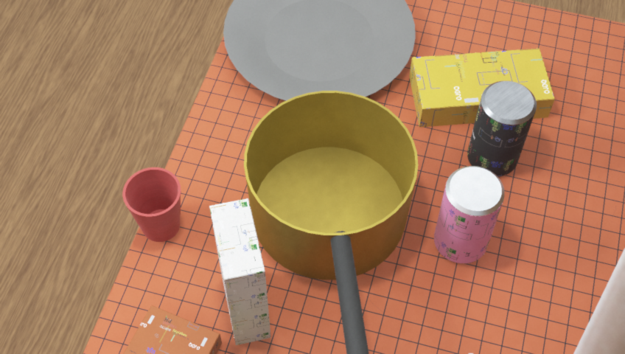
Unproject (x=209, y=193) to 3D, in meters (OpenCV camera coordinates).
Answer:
(-0.130, 0.021, 1.156)

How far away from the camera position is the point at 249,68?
1243 millimetres

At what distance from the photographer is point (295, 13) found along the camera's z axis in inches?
51.86

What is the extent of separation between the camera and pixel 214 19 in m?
2.31

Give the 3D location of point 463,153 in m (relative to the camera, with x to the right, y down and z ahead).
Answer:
(0.197, -0.031, 1.191)

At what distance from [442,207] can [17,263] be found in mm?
1187

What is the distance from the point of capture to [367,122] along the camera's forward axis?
1127 millimetres

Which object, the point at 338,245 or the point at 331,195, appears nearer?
the point at 338,245

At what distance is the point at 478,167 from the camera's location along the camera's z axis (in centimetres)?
103.2

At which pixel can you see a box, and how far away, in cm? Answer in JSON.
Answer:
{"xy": [466, 80], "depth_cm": 120.4}

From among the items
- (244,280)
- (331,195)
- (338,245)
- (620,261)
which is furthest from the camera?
(331,195)

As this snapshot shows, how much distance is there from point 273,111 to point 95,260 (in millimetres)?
981

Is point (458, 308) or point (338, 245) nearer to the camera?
point (338, 245)

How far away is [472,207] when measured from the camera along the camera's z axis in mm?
1004

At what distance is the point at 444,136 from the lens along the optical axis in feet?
3.95

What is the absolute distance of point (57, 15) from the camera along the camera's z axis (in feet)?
7.59

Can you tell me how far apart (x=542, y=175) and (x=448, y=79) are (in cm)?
17.5

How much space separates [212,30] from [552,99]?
4.148 ft
